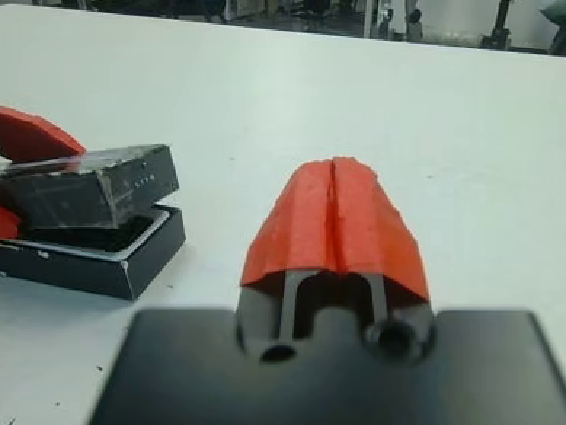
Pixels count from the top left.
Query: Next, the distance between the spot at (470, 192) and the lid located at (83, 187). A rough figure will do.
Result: 0.23 m.
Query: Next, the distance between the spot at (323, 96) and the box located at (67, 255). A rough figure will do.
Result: 0.30 m.
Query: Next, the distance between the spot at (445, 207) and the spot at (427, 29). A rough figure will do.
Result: 3.39 m.
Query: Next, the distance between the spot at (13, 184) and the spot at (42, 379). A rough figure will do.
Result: 0.08 m.
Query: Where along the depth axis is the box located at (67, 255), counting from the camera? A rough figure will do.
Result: 0.20 m.
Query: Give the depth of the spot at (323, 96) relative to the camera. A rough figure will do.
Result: 0.43 m.
